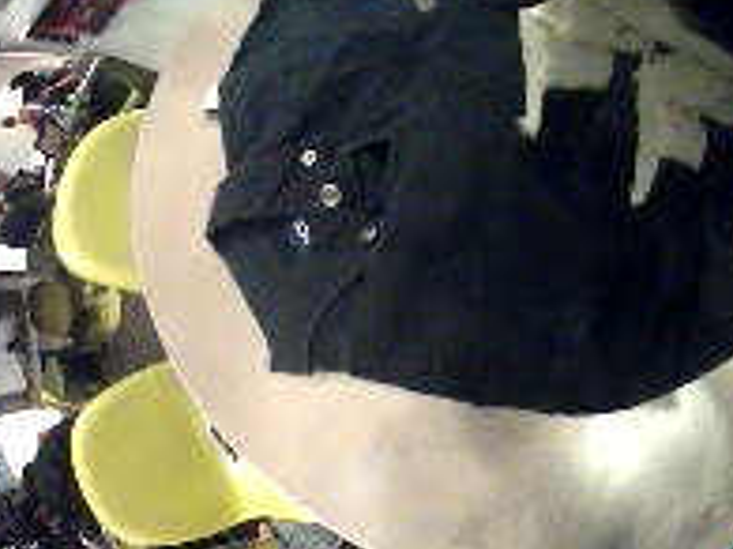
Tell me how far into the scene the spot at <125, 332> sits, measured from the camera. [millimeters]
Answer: 1876 mm
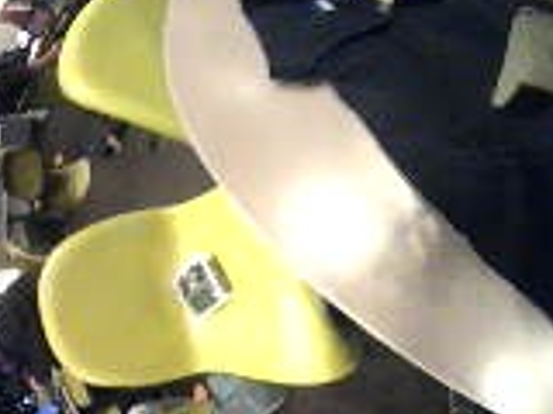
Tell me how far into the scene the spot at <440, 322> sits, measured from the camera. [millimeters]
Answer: 139 mm
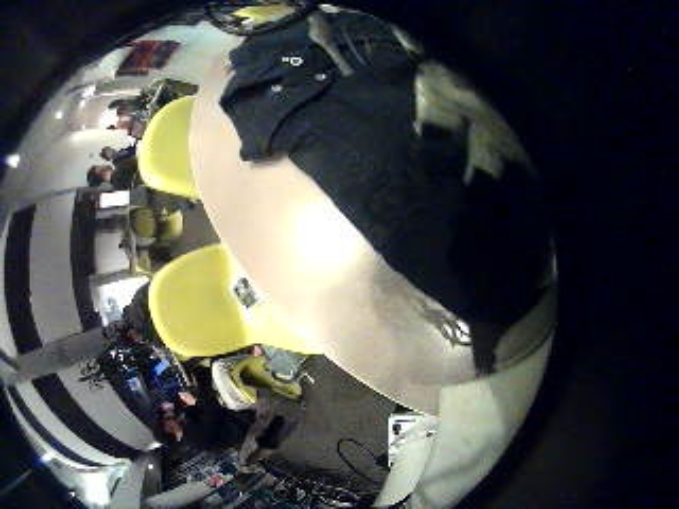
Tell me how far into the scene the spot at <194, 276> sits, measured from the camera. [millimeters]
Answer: 631 mm
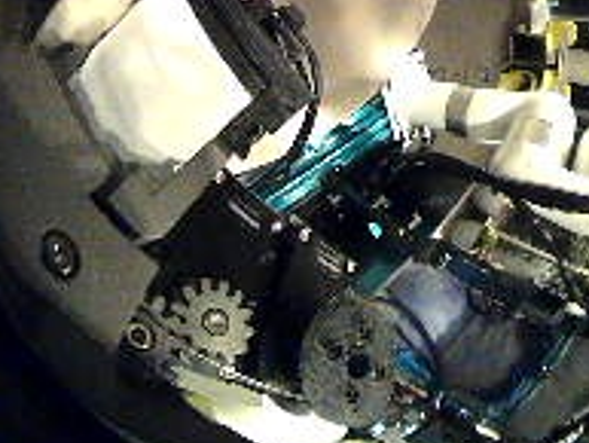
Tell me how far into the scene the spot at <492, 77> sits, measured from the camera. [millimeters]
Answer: 1456 mm
